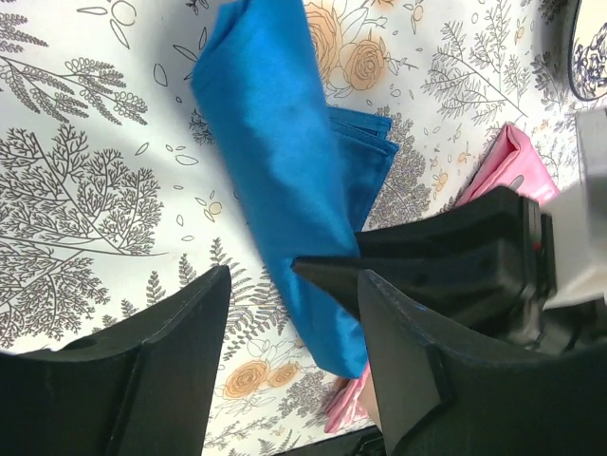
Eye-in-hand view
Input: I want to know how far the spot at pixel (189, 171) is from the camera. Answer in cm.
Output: 17.8 cm
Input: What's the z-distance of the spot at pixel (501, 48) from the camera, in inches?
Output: 10.5 in
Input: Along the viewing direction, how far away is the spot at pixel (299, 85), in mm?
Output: 155 mm
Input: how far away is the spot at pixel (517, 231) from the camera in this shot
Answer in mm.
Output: 170 mm
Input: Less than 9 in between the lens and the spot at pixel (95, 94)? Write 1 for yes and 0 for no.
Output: 1
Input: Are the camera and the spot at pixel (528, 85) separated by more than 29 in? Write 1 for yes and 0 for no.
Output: 0
